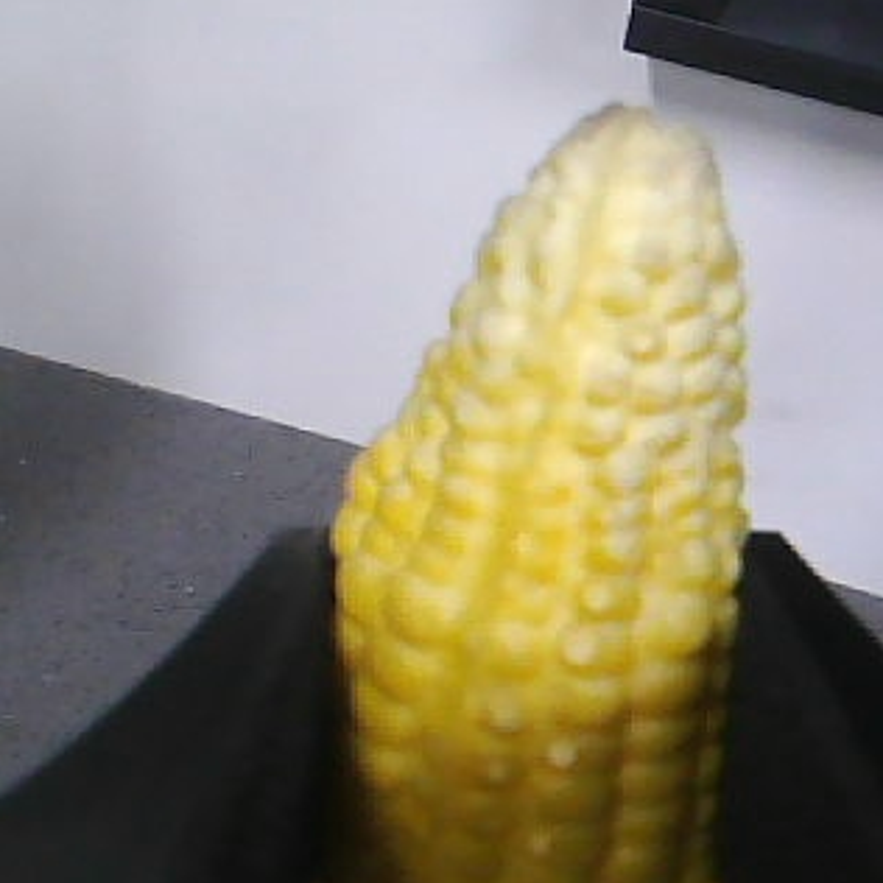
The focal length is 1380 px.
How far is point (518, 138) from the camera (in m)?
0.70
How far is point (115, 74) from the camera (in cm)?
72.7
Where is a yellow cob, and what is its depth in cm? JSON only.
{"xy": [543, 523], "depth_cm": 10.4}
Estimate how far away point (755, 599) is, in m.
0.11
